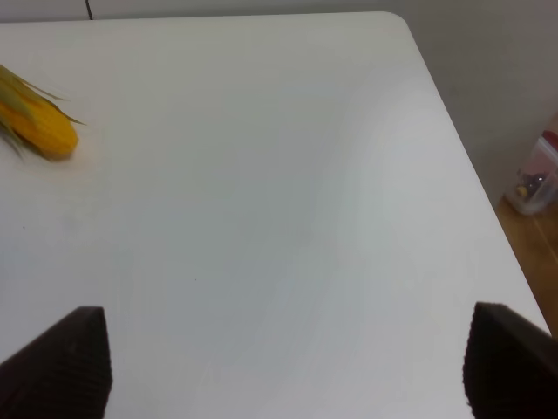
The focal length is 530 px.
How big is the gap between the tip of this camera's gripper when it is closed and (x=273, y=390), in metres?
0.29

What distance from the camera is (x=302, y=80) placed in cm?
61.5

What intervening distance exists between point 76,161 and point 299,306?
26.1 cm

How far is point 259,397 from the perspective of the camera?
38.8 centimetres

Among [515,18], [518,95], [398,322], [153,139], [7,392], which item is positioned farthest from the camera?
[518,95]

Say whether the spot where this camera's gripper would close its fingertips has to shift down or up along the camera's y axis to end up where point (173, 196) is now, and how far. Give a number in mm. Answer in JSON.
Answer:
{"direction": "up", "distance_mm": 42}

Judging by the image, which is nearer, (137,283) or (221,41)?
(137,283)

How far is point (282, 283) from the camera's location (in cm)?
44.8

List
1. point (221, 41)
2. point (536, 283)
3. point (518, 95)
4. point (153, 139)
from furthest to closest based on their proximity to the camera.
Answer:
point (536, 283) > point (518, 95) > point (221, 41) > point (153, 139)

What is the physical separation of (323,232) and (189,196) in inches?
5.10

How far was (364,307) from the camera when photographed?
438 millimetres

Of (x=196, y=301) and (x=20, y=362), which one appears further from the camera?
(x=196, y=301)

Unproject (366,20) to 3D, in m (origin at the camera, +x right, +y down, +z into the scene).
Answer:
(0.111, -0.247, 0.697)

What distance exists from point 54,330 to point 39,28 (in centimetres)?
64.3

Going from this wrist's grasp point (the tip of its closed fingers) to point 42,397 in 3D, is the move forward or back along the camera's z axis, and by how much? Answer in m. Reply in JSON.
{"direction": "back", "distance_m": 0.033}

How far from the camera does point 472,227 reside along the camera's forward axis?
49.7 cm

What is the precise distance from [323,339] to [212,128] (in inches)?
10.03

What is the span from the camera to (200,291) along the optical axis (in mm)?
438

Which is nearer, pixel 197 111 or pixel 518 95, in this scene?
pixel 197 111

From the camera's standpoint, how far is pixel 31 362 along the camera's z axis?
0.297 feet

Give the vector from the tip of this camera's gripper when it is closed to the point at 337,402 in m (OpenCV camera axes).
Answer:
(0.039, 0.110, 0.269)

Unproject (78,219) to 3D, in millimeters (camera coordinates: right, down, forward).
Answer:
(-181, 8, 476)

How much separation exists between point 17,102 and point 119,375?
0.899 feet

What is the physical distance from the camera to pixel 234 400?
38.6cm

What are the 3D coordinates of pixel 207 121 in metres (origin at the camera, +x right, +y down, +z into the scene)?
(-0.078, -0.093, 0.563)

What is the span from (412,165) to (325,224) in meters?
0.12

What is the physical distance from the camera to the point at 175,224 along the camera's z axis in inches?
18.86
